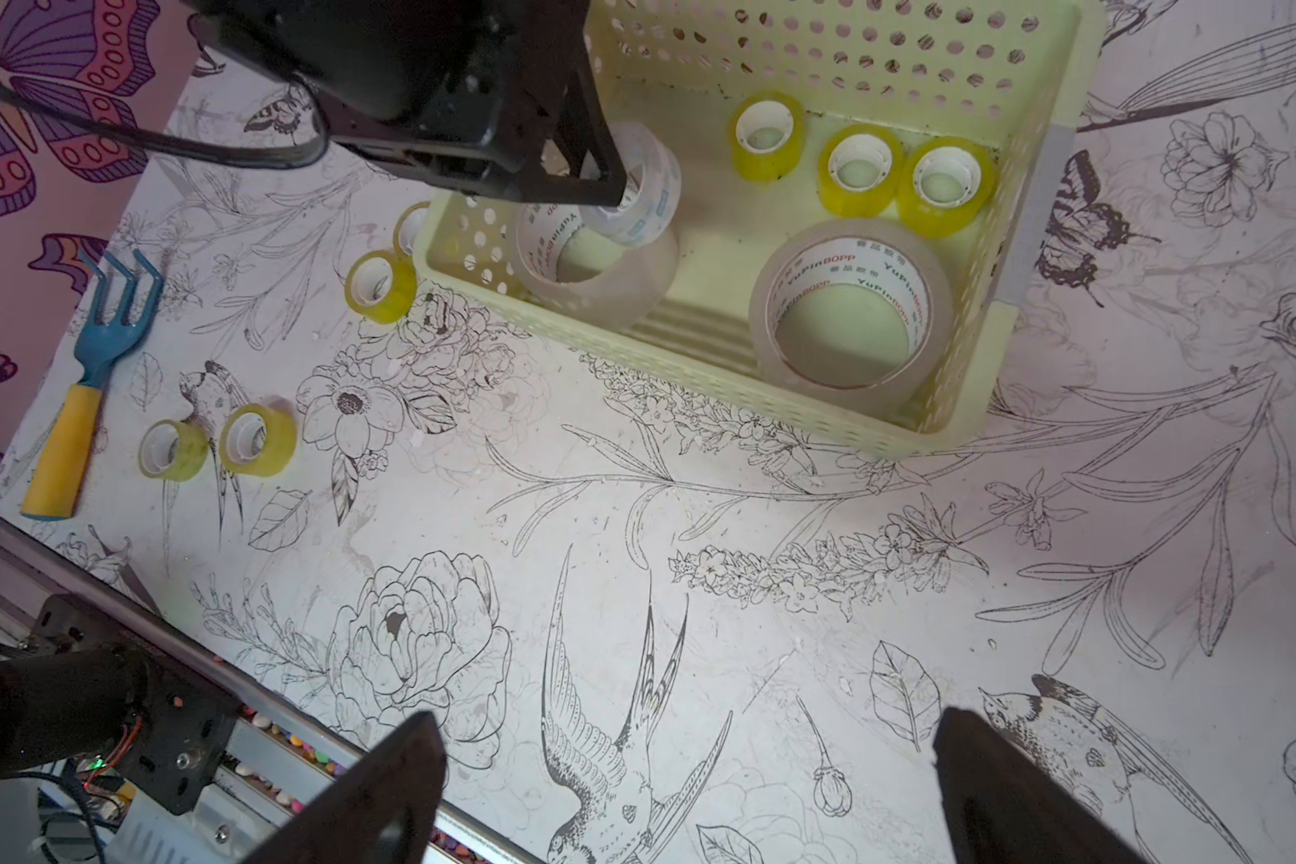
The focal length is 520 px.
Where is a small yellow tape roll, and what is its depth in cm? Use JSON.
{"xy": [381, 284], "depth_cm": 38.9}
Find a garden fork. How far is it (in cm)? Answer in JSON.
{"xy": [105, 339], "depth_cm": 43.3}
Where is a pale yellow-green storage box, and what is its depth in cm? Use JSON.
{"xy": [982, 68], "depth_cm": 27.1}
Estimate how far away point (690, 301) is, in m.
0.329
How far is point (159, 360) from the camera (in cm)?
42.7
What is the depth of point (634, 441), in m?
0.324
